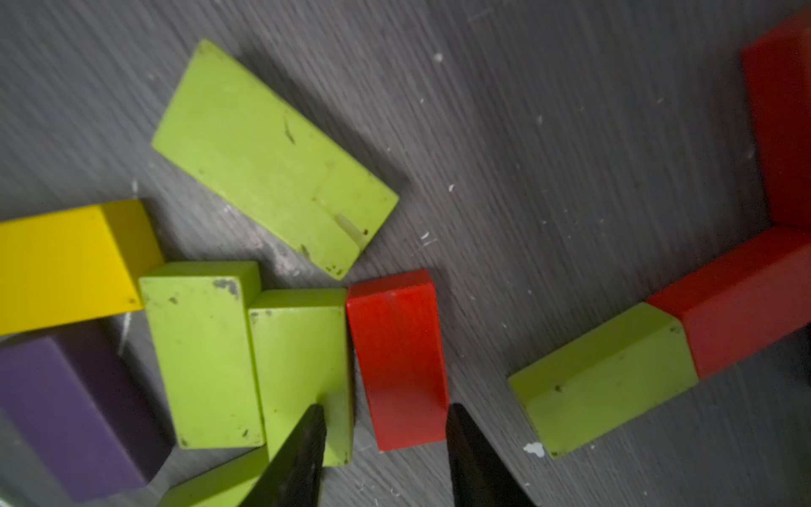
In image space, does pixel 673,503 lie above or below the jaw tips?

Below.

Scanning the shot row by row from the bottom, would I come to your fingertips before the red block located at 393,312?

Yes.

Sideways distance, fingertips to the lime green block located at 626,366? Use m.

0.081m to the right.

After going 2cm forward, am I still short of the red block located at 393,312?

No.

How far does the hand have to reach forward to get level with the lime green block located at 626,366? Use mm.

Approx. 10mm.

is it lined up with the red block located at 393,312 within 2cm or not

No.

